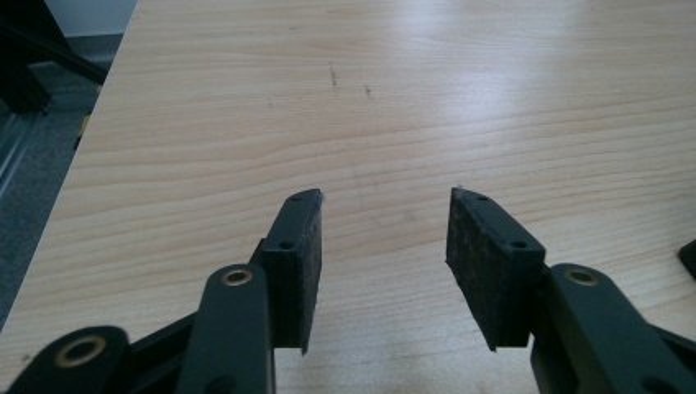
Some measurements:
If I'm looking through this camera, how far away is the spot at pixel (468, 279)?
9.1 centimeters
If I'm looking through this camera, how far away is the spot at pixel (133, 112)?
21.7 centimeters
If I'm looking through this camera, how far away is the spot at pixel (489, 110)?
22.5 centimeters
